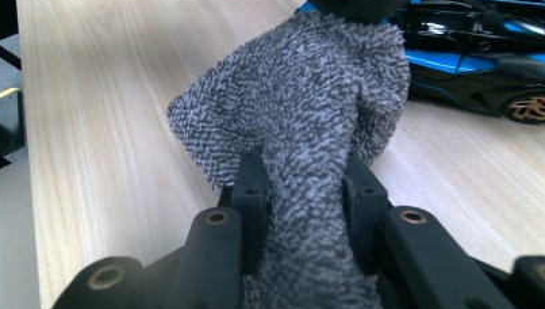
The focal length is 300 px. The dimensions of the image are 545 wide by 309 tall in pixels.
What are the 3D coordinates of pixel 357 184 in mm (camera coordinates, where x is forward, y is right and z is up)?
(67, 19, -7)

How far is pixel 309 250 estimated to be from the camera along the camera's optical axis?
0.061 metres

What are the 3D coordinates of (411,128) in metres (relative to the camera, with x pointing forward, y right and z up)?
(0.143, 0.068, 0.013)

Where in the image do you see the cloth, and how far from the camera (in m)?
(303, 92), 0.074 m

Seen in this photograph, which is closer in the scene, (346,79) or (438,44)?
(346,79)

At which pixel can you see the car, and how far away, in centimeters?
[472,37], 12.2 centimeters

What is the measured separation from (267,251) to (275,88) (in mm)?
42

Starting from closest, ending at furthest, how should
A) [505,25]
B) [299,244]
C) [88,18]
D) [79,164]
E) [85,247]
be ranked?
[299,244], [505,25], [85,247], [79,164], [88,18]

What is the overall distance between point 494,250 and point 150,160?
16.5 centimetres

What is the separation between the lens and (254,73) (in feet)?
0.285

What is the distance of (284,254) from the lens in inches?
2.52

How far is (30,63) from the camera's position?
0.224 m

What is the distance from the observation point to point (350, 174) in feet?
0.234

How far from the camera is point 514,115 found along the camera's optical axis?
0.430 ft

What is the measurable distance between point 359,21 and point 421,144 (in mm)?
81

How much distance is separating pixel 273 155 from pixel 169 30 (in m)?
0.177

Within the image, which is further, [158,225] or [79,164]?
[79,164]

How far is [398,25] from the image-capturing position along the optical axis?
13.5 cm

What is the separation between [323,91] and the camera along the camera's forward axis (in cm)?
7.2
